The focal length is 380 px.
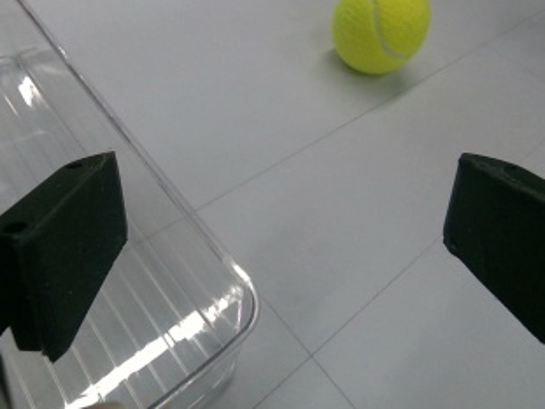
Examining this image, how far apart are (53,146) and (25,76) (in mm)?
70

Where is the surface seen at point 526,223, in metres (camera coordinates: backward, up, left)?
(-0.075, -0.004, -0.049)

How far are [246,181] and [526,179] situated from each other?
0.496ft

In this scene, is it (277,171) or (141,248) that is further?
(277,171)

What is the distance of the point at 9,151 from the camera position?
0.203 metres

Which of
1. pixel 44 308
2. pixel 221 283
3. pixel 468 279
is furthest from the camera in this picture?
pixel 468 279

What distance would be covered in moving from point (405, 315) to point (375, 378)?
3.5cm

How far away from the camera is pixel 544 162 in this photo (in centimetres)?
26.2

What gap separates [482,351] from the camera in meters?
0.179

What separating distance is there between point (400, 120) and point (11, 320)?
0.254m

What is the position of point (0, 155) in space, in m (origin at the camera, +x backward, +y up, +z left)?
(-0.201, 0.027, 0.148)

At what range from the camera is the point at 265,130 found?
24.1 cm

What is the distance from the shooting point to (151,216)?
0.632ft

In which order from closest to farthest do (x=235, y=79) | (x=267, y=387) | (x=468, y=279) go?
(x=267, y=387) < (x=468, y=279) < (x=235, y=79)

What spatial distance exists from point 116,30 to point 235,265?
0.213 meters

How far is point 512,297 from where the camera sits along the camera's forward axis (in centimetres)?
7.8

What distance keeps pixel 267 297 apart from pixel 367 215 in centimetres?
7.6

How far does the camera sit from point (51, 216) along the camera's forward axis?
6.8 centimetres

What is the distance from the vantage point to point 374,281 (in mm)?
191

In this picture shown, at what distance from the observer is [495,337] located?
184 mm

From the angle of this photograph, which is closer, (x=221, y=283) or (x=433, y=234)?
(x=221, y=283)

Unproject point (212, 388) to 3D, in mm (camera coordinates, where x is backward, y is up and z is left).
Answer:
(-153, -75, 24)

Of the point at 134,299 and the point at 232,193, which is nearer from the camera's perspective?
the point at 134,299
